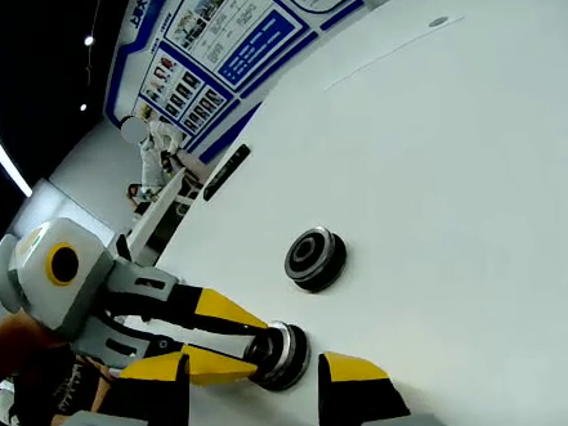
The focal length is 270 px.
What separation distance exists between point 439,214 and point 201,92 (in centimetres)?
300.7

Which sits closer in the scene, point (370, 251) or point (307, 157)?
point (370, 251)

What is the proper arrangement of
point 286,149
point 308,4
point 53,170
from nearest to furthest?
point 286,149 < point 308,4 < point 53,170

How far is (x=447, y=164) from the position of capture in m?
0.158

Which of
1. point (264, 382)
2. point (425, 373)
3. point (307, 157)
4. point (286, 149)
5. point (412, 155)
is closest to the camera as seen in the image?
point (425, 373)

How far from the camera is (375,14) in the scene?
2.170 feet

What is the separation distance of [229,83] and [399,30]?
241.0 cm

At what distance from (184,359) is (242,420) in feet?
0.303

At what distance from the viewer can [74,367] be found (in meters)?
0.549

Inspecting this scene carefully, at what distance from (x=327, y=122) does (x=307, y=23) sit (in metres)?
1.998

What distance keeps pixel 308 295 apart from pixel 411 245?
0.078 metres

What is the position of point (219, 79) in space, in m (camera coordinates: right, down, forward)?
(-0.615, -1.365, 2.471)

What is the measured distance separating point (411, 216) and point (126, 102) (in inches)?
158.83

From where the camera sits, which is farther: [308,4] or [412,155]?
[308,4]

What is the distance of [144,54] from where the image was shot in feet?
7.849

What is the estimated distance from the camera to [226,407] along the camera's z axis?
157 mm

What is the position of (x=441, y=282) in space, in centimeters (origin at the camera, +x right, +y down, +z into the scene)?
(7.9, 3.3, 11.6)

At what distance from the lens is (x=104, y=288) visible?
0.161 meters

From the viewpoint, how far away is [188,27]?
2.030m

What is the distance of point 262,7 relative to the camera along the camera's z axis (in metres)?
1.747

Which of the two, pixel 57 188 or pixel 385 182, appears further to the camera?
pixel 57 188

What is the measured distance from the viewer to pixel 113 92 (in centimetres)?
301.7

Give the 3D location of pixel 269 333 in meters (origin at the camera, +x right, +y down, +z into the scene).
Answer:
(-0.007, 0.072, 0.151)
